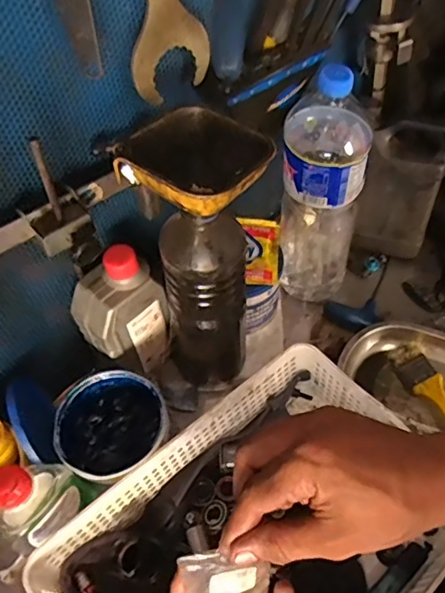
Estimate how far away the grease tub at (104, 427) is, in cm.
52.0
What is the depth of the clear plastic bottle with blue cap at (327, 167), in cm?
58.8
